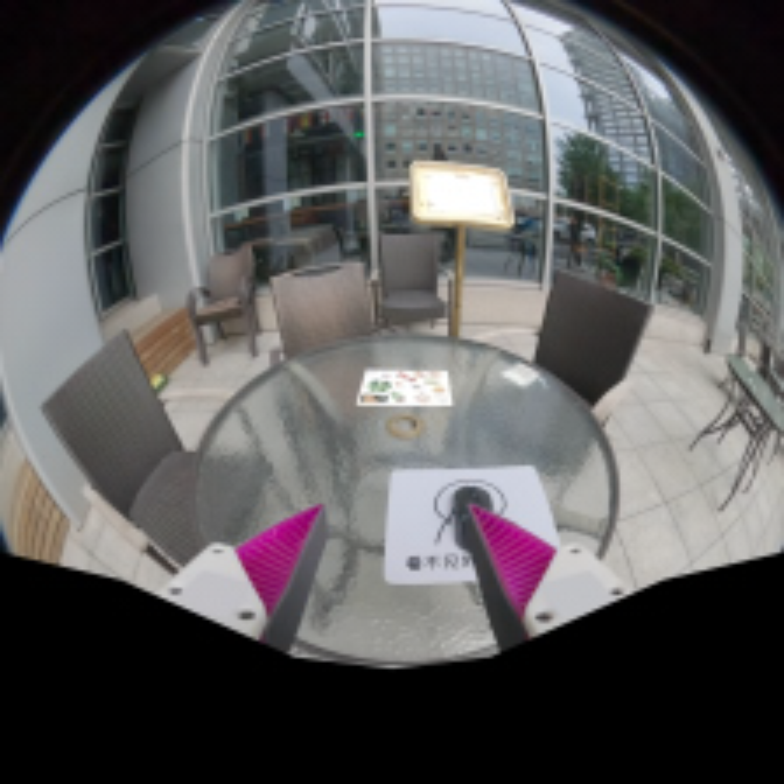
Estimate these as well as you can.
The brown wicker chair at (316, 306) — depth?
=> Approximately 148.7cm.
